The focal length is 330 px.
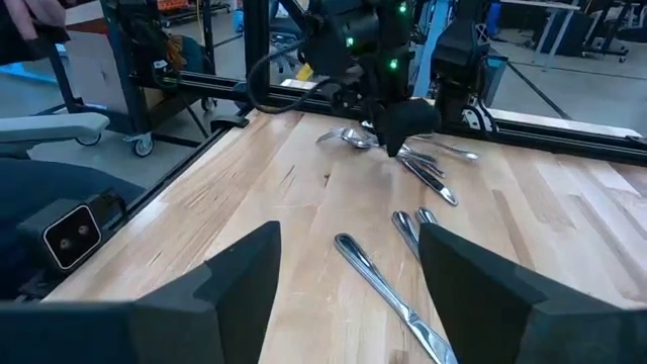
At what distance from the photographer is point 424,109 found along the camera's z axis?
389 mm

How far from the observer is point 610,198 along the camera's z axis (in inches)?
17.60

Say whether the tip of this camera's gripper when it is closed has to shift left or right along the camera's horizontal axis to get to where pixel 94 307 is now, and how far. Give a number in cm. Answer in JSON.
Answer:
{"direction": "left", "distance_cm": 3.5}

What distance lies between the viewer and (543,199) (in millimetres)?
433

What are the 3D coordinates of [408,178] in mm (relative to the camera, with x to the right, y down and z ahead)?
(120, -2, 453)

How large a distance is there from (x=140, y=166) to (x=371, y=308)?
1.717 m

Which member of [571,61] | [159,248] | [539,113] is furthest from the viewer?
[571,61]

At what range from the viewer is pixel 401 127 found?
1.301ft

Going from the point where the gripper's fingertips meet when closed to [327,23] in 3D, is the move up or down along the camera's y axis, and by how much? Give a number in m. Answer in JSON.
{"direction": "up", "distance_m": 0.182}

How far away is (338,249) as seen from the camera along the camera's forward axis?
1.088ft

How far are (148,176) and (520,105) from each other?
3.012 metres

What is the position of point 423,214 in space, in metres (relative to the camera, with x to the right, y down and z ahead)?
(0.118, 0.041, 0.382)

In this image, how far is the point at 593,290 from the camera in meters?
0.310

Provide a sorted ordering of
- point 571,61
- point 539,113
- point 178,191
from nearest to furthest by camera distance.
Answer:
1. point 178,191
2. point 539,113
3. point 571,61

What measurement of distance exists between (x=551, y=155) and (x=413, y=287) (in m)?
0.415

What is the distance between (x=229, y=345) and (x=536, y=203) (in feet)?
1.539

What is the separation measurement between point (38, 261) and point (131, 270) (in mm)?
67

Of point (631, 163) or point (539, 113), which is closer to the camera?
point (631, 163)

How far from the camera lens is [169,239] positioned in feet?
1.068

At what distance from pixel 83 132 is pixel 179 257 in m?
0.534

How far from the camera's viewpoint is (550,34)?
14.114ft

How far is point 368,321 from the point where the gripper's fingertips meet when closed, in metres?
0.187

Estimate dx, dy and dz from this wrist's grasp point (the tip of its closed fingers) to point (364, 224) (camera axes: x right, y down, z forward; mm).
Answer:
(37, 32, 257)

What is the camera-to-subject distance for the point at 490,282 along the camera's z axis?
69mm

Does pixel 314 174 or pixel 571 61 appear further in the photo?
pixel 571 61

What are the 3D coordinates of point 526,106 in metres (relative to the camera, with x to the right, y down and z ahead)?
(1.823, -0.651, 2.910)

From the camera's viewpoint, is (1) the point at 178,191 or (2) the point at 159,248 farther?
(1) the point at 178,191
